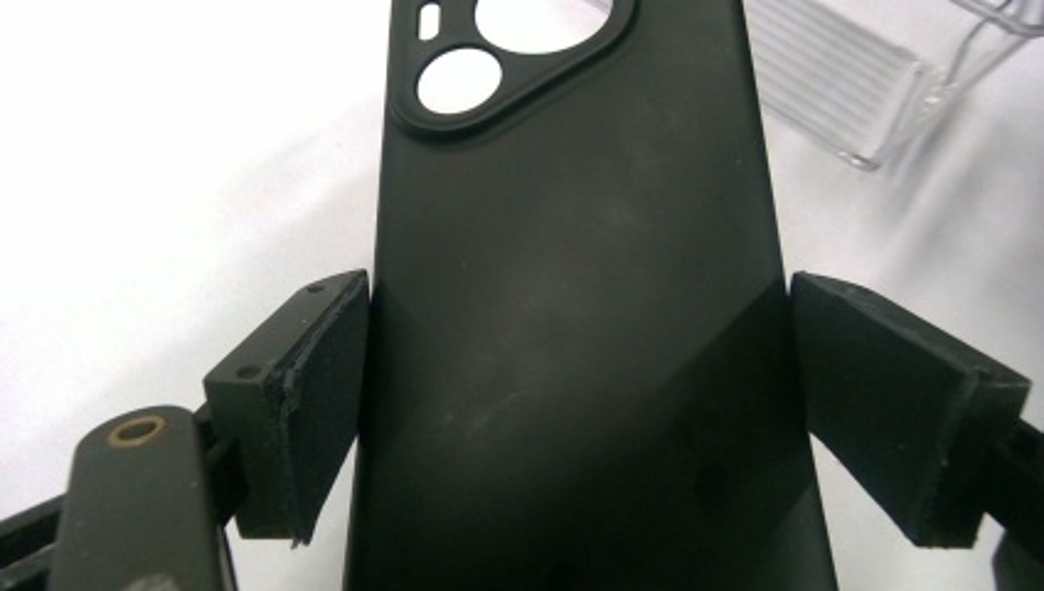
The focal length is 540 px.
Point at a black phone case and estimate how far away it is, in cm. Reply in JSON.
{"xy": [584, 456], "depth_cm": 7.7}
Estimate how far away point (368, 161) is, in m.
0.201
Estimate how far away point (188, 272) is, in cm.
17.3
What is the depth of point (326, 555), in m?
0.145
